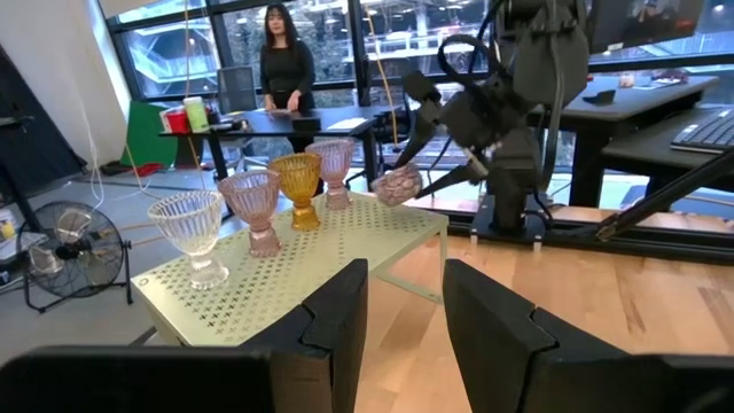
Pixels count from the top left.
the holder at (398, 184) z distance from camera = 18.2 inches
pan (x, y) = Not in the image
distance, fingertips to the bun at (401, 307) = Not in frame
